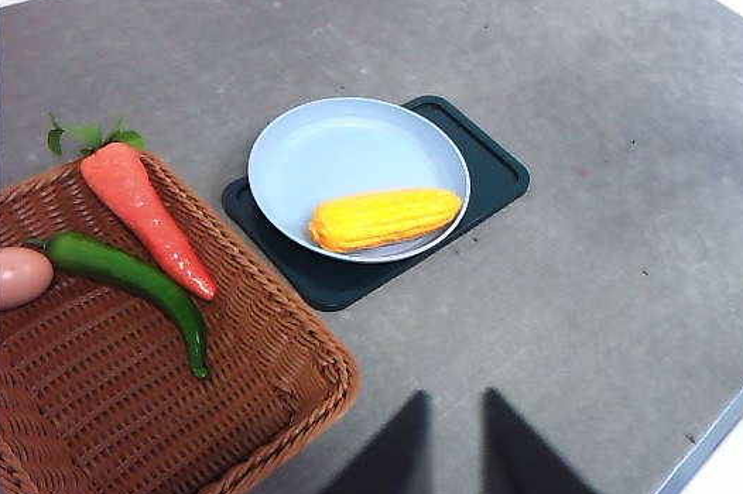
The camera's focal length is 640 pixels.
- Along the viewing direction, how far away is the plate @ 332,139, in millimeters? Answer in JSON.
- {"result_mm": 641}
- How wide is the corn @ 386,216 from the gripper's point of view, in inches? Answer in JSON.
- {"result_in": 1.9}
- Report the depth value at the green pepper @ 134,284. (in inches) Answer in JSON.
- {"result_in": 18.4}
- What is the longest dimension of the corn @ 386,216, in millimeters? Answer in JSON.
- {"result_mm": 136}
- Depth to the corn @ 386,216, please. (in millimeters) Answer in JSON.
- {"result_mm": 543}
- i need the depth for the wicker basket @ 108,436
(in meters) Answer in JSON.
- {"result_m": 0.425}
